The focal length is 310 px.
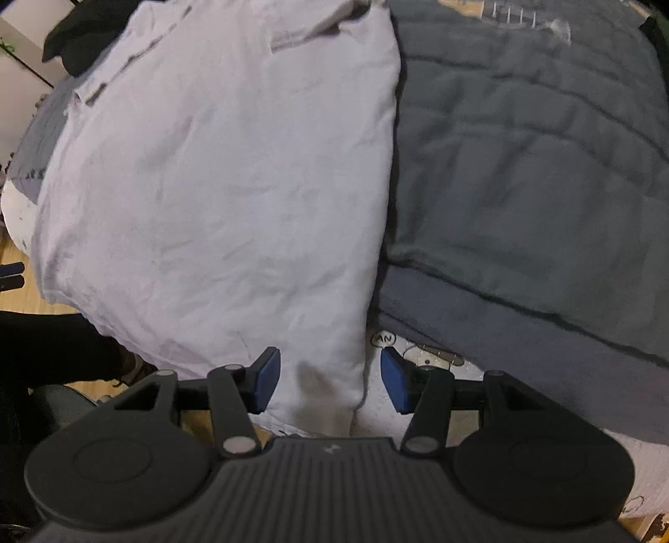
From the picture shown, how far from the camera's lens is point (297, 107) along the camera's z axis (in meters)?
0.208

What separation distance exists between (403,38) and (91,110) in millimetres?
451

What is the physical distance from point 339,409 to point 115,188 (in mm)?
297

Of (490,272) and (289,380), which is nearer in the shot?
(490,272)

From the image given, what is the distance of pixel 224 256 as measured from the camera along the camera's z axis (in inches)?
8.16

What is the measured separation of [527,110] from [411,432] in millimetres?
217

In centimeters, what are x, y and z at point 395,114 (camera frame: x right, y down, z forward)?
(4.3, -11.1, 18.4)

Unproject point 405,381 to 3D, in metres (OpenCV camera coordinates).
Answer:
(0.025, 0.033, 0.097)

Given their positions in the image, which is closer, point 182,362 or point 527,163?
point 527,163

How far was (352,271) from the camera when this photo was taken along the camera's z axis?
0.573 feet

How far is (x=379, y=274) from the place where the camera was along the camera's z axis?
17.8cm

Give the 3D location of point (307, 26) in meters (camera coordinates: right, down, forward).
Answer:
(-0.022, -0.236, 0.218)

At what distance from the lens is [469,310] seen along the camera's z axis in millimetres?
161

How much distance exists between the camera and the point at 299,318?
0.612 feet

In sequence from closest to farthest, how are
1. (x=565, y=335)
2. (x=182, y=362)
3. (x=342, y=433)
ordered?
1. (x=565, y=335)
2. (x=342, y=433)
3. (x=182, y=362)

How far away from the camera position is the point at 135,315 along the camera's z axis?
0.229 meters

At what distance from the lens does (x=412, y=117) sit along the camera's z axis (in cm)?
18.2

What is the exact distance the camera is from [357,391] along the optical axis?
0.175 m

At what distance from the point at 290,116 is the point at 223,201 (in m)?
0.081

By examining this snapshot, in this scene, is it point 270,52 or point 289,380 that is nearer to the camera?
point 289,380

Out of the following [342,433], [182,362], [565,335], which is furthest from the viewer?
[182,362]

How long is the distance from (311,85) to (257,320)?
7.18 inches

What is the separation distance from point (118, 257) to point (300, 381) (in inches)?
8.10
